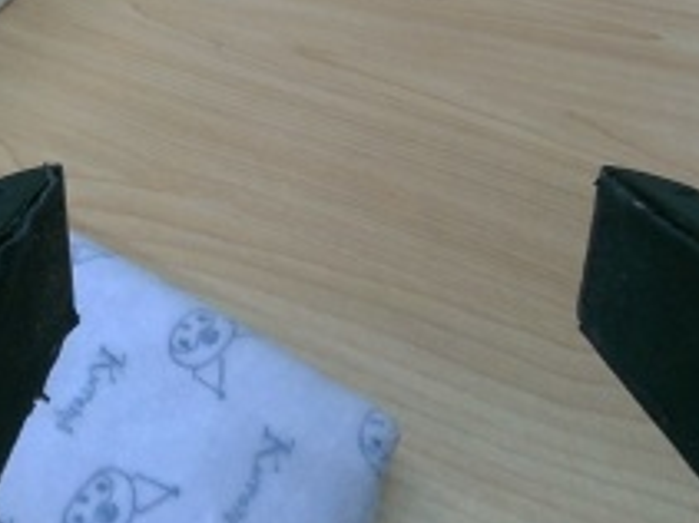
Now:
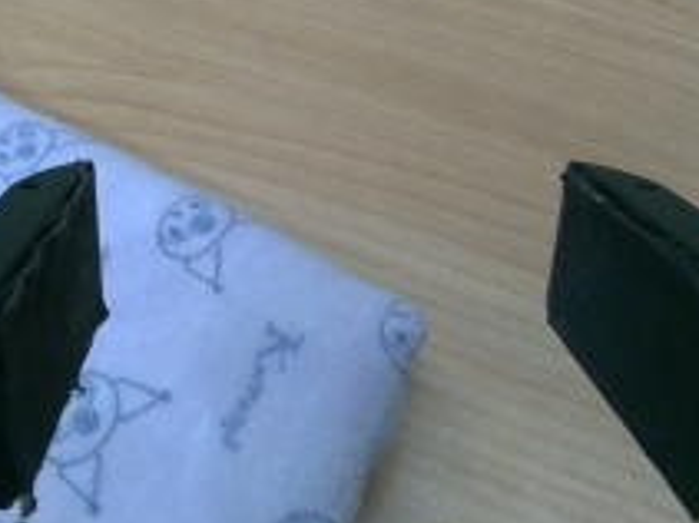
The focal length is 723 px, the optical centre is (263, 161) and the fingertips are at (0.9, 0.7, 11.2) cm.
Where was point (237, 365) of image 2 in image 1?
[238, 464]
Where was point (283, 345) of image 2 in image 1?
[277, 448]
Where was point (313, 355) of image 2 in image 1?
[302, 458]
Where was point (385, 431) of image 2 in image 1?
out of view
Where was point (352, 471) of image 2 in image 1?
out of view
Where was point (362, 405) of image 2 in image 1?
[344, 502]
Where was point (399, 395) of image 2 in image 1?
[374, 493]
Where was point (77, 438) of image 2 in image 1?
out of view
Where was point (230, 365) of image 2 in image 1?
[231, 465]
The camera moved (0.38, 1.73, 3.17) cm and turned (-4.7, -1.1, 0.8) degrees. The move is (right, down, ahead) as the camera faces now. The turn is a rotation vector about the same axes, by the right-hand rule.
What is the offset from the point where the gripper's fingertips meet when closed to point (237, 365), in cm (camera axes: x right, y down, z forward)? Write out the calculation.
In image 1: (238, 464)
Lens distortion: small
Corrected for the turn = (238, 464) rotated by (4.7, 1.1, -0.8) degrees = (256, 397)
Disparity in y = 397 - 365 = 32 px
Pixels from centre = 397 - 161 = 236 px
Depth = (focal length * move down - pixels from centre * move ahead) / disparity = (723 * 1.73 - 236 * 3.17) / 32 = (1250.79 - 748.12) / 32 = 502.67 / 32 = 15.7 cm
Right of the camera = (x - centre x) * depth / focal length = (237 - 263) * 15.7 / 723 = -0.6 cm
Down from the camera = (y - centre y) * depth / focal length = (365 - 161) * 15.7 / 723 = 4.4 cm
From the fingertips = (right, down, depth) - fingertips = (-0.6, 4.4, 15.7) - (0.9, 0.7, 11.2) = (-1.5, 3.7, 4.5) cm
Between the fingers? no
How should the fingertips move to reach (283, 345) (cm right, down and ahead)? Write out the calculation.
In image 1: (277, 448)
Lens distortion: small
Corrected for the turn = (277, 448) rotated by (4.7, 1.1, -0.8) degrees = (294, 381)
Disparity in y = 381 - 345 = 36 px
Pixels from centre = 381 - 161 = 220 px
Depth = (focal length * move down - pixels from centre * move ahead) / disparity = (723 * 1.73 - 220 * 3.17) / 36 = (1250.79 - 697.4) / 36 = 553.39 / 36 = 15.4 cm
Right of the camera = (x - centre x) * depth / focal length = (283 - 263) * 15.4 / 723 = 0.4 cm
Down from the camera = (y - centre y) * depth / focal length = (345 - 161) * 15.4 / 723 = 3.9 cm
From the fingertips = (right, down, depth) - fingertips = (0.4, 3.9, 15.4) - (0.9, 0.7, 11.2) = (-0.5, 3.2, 4.2) cm
Between the fingers? no
